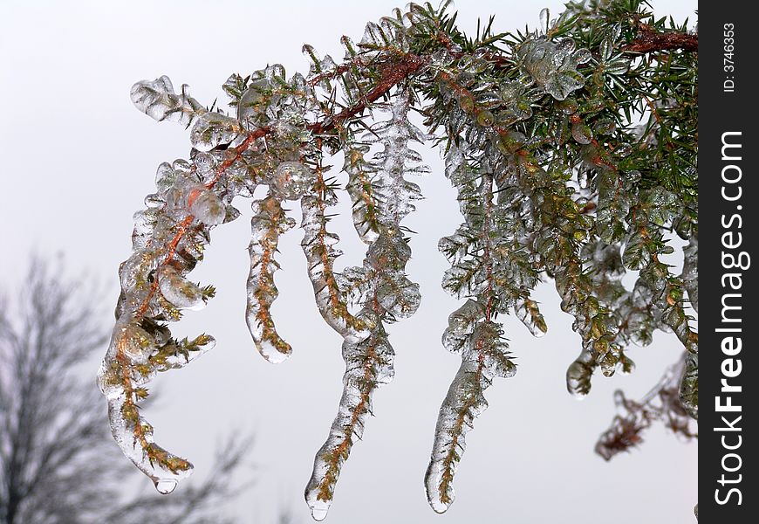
- The surface at (175, 353) is how far from the camera? Tell me briefly.
- 43 cm from the camera.
- In this picture, how far from the camera is the ice-encased sprig at (164, 283)? Answer in a sentence.
- I'd estimate 43 cm.
- What's the z-distance of the red branch at (377, 92) from the camera? Tell me briefly.
- Looks like 49 cm.
- More than 70 cm between the camera and the surface at (469, 321)? Return a boolean.
- false
- what is distance of the surface at (128, 317) to the camera
Tell me briefly.
- Roughly 43 cm.
